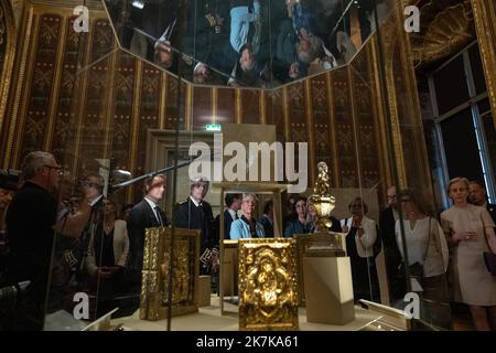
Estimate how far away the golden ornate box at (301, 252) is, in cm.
134.5
